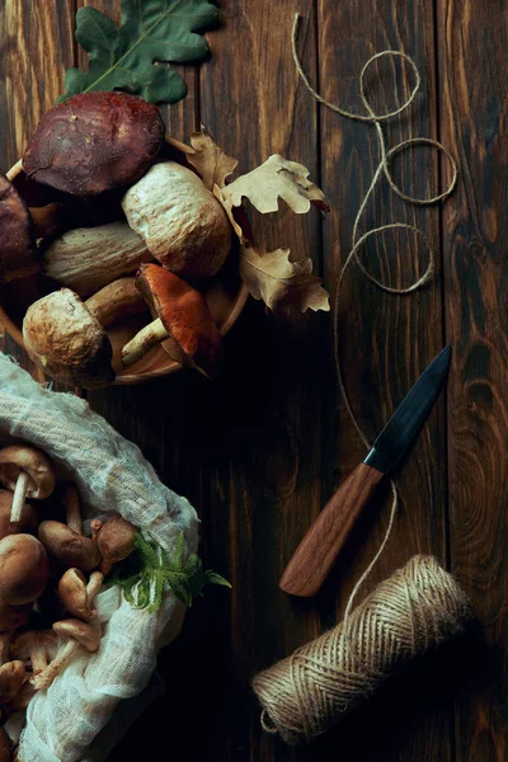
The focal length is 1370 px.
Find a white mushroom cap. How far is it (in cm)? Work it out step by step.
Location: (179, 220)
Edges: (145, 174), (217, 271)
Apparent size = sqrt((217 - 145)^2 + (271 - 174)^2) = 121 px
True size: about 8.0 cm
Depth = focal length * true size / apparent size = 1370 * 8.0 / 121 = 90.6 cm
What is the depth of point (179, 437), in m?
1.023
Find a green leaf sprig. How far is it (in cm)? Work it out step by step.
Location: (163, 574)
Edges: (114, 574), (226, 579)
Apparent size = sqrt((226 - 114)^2 + (579 - 574)^2) = 112 px
True size: about 7.4 cm
Depth = focal length * true size / apparent size = 1370 * 7.4 / 112 = 90.5 cm
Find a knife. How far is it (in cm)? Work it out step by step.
Location: (361, 484)
Edges: (290, 591), (450, 347)
Apparent size = sqrt((450 - 290)^2 + (591 - 347)^2) = 292 px
True size: about 21.3 cm
Depth = focal length * true size / apparent size = 1370 * 21.3 / 292 = 99.9 cm
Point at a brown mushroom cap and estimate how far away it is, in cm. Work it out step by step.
Location: (94, 142)
Edges: (23, 164), (163, 122)
Apparent size = sqrt((163 - 23)^2 + (164 - 122)^2) = 146 px
True size: about 9.7 cm
Depth = focal length * true size / apparent size = 1370 * 9.7 / 146 = 91.0 cm
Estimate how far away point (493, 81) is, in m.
1.019
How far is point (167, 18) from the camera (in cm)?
101.4
